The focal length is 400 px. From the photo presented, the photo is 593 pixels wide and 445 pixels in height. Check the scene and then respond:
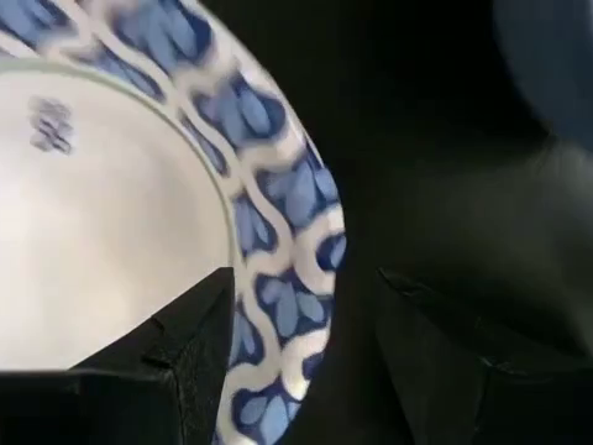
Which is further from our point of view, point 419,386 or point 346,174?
point 346,174

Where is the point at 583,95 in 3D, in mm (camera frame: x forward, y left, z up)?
(102, -71, 31)

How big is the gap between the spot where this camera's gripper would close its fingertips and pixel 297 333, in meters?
0.021

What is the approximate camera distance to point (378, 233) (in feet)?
0.545

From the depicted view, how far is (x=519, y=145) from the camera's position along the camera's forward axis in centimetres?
17.0

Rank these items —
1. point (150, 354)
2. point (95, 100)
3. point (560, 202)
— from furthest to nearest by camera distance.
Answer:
1. point (560, 202)
2. point (95, 100)
3. point (150, 354)

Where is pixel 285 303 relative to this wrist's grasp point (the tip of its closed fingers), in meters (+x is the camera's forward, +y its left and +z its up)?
(0.015, 0.008, -0.007)

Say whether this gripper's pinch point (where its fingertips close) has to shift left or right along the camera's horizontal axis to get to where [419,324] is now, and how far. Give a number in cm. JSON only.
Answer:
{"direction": "right", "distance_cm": 2.0}

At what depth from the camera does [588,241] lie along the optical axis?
18.8 cm

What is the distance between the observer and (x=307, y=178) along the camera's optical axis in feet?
0.380

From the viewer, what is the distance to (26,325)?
141mm

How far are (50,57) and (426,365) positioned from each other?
0.449 ft

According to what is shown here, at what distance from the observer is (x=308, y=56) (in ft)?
0.480

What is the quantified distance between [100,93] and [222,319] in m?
0.090

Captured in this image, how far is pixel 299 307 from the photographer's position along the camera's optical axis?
122 millimetres

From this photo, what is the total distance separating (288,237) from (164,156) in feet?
0.175

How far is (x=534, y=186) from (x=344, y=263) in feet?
0.292

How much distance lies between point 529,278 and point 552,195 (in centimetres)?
3.8

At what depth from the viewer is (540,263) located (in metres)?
0.185

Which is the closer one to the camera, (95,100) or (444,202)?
(95,100)

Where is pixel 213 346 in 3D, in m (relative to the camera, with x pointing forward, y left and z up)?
(0.078, 0.016, -0.024)

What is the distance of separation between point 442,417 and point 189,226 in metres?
0.102

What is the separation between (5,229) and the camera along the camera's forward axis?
0.134 m

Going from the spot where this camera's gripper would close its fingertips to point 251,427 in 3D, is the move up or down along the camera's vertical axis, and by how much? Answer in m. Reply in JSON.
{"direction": "down", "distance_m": 0.047}

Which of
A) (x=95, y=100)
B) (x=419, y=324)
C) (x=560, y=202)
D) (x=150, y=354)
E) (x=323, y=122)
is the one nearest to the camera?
(x=150, y=354)

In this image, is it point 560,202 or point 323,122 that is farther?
point 560,202

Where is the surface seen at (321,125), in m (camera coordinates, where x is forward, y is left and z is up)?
(0.152, -0.009, 0.037)
